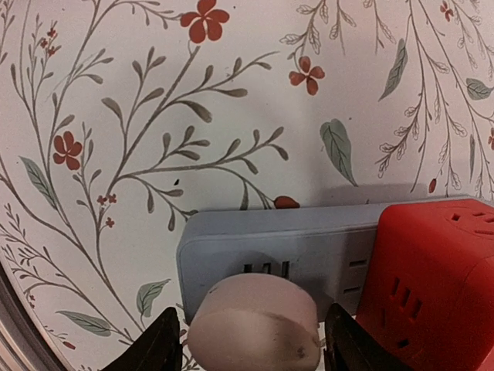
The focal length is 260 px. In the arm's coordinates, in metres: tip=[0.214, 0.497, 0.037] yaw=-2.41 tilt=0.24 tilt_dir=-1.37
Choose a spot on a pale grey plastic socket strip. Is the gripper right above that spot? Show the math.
Pale grey plastic socket strip: at (318, 247)
Going straight down, the gripper lands at: (244, 285)
Offset right in the picture ≈ 0.023 m
Offset up in the picture ≈ 0.032 m
Picture right, in the arm's axes = (cos(yaw), sin(yaw)) = (cos(-2.41), sin(-2.41)) = (-0.744, -0.668)
Picture up, in the arm's axes = (-sin(yaw), cos(yaw)) = (0.668, -0.744)
Move = offset right * picture right + offset up * picture up = 0.023 * (-0.744, -0.668) + 0.032 * (0.668, -0.744) = (0.004, -0.039) m
Goal = tip + move = (0.214, 0.497) + (0.004, -0.039) = (0.218, 0.458) m
Length of the move = sqrt(0.004^2 + (-0.039)^2) = 0.039 m
Lined up (within 0.02 m)? 0.039 >= 0.02, so no
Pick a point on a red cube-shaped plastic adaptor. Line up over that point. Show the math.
Red cube-shaped plastic adaptor: at (426, 307)
Going straight down, the gripper lands at: (244, 285)
Offset right in the picture ≈ 0.045 m
Offset up in the picture ≈ 0.024 m (measured in the arm's xy plane; from this camera angle, the point appears below the landing spot)
Picture right, in the arm's axes = (cos(yaw), sin(yaw)) = (cos(-2.41), sin(-2.41)) = (-0.744, -0.668)
Picture up, in the arm's axes = (-sin(yaw), cos(yaw)) = (0.668, -0.744)
Move = offset right * picture right + offset up * picture up = 0.045 * (-0.744, -0.668) + 0.024 * (0.668, -0.744) = (-0.017, -0.048) m
Goal = tip + move = (0.214, 0.497) + (-0.017, -0.048) = (0.197, 0.449) m
Length of the move = sqrt((-0.017)^2 + (-0.048)^2) = 0.051 m
Lined up before the move (within 0.02 m)? 0.051 >= 0.02, so no
